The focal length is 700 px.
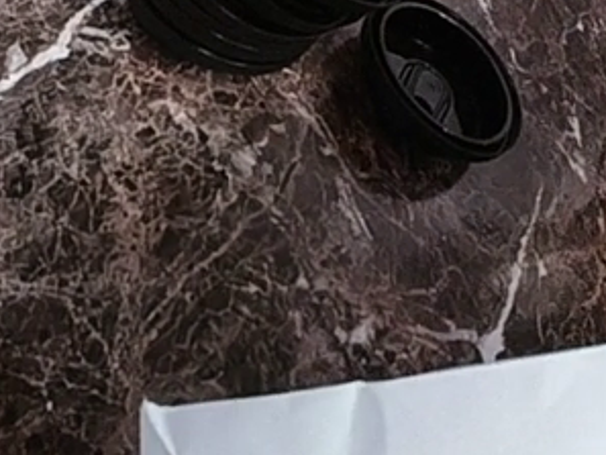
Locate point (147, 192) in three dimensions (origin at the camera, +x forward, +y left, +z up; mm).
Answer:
(247, 55, 13)

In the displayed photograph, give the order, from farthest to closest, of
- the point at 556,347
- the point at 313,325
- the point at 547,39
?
the point at 547,39 → the point at 556,347 → the point at 313,325

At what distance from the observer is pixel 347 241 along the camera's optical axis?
0.280 meters

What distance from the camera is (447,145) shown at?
0.962 ft

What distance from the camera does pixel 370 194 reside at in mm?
294

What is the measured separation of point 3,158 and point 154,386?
3.72 inches

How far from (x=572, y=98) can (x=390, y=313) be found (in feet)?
0.677

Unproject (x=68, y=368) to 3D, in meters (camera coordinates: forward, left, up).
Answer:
(0.211, 0.075, -0.045)

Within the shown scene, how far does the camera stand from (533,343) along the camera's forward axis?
30.9 centimetres

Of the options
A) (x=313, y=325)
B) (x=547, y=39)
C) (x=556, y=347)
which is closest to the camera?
(x=313, y=325)

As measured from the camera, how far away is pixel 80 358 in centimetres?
21.5

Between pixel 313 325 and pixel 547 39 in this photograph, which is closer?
pixel 313 325

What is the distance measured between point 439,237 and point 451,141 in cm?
4.2

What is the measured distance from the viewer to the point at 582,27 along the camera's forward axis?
43.7 centimetres

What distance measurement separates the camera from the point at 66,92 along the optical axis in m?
0.246

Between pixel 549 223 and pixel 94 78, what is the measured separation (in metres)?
0.229

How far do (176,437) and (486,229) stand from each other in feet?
0.581

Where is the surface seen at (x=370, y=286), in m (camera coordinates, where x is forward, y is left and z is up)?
(0.277, -0.027, -0.023)

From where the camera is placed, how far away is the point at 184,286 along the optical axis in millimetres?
241

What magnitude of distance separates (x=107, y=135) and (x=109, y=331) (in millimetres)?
73

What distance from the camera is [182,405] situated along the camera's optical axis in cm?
22.5

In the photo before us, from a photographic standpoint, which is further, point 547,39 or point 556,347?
point 547,39
